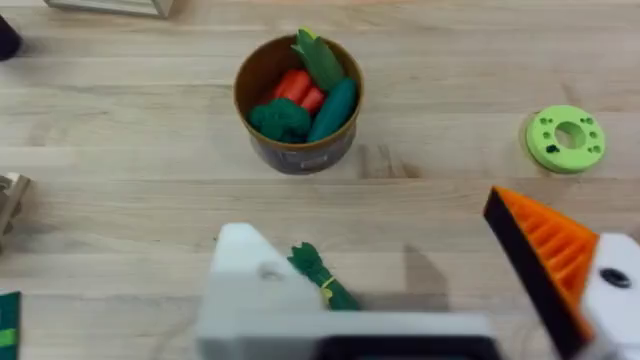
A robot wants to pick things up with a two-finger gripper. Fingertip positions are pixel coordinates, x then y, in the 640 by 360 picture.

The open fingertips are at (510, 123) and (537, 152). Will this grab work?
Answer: No

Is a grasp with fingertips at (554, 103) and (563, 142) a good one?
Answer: Yes

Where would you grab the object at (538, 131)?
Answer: [[563, 135], [572, 186]]

